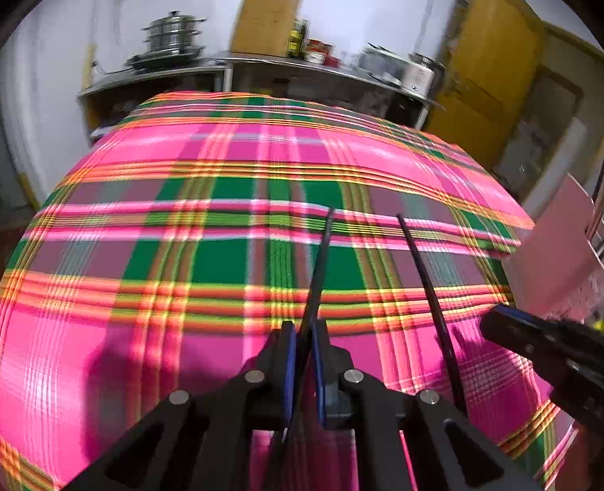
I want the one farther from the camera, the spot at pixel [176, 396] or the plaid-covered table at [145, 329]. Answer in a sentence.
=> Measured from the camera, the farther of the spot at pixel [176, 396] and the plaid-covered table at [145, 329] is the plaid-covered table at [145, 329].
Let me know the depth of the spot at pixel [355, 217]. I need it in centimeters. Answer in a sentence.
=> The picture puts the spot at pixel [355, 217] at a depth of 20.0 cm.
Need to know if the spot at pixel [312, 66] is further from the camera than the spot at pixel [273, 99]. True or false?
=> True
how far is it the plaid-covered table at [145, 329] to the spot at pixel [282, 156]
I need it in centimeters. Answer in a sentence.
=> Measured in 3D, the distance from the plaid-covered table at [145, 329] to the spot at pixel [282, 156] is 20.2 cm.
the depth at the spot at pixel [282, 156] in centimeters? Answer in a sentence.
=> The z-distance from the camera to the spot at pixel [282, 156] is 24.3 cm.
